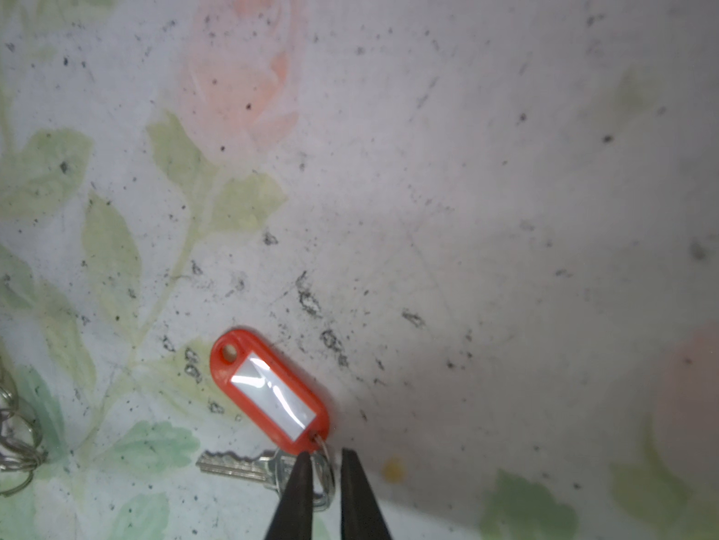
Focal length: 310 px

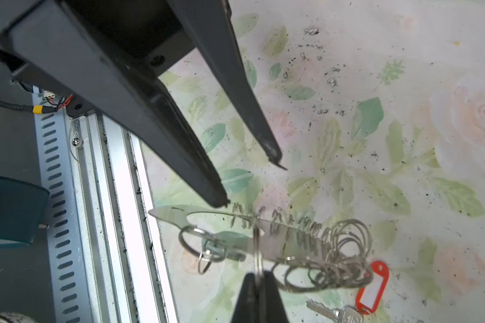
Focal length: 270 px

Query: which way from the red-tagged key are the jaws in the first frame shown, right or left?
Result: right
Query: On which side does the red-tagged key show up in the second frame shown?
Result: right
